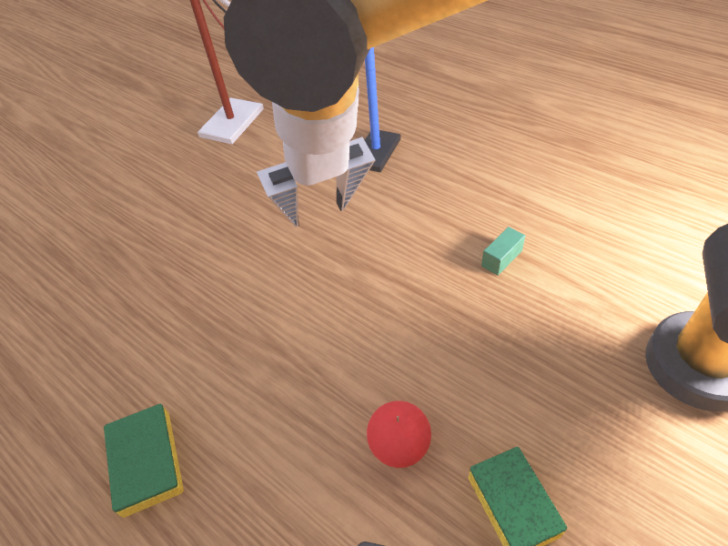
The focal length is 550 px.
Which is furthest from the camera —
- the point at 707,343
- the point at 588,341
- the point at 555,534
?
the point at 588,341

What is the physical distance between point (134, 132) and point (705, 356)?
40.20 inches

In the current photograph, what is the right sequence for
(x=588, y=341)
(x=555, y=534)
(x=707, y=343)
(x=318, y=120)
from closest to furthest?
(x=318, y=120), (x=555, y=534), (x=707, y=343), (x=588, y=341)

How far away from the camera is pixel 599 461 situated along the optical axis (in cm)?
60.6

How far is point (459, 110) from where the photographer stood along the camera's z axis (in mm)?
1042

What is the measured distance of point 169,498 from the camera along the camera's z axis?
0.614 m

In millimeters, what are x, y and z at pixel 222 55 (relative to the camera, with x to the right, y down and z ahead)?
(-321, -494, 1247)

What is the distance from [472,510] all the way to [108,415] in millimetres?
454

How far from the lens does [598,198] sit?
2.838 feet

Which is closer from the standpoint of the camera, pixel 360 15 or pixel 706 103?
pixel 360 15

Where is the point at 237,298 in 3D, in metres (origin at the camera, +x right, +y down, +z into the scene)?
(-0.182, 0.037, 0.791)

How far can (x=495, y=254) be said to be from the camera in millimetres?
763

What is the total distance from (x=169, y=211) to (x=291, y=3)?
2.142ft

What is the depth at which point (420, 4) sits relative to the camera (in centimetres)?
34.6

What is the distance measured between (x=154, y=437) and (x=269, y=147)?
0.569m

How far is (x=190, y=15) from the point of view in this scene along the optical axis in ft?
4.547

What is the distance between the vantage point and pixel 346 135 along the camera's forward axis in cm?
47.5

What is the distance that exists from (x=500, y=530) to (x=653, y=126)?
764 millimetres

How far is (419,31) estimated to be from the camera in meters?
1.247

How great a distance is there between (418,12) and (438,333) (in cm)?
45.5

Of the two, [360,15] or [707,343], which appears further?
[707,343]

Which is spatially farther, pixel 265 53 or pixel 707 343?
pixel 707 343

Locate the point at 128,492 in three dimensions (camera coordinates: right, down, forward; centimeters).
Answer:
(-25.6, 23.9, 59.7)
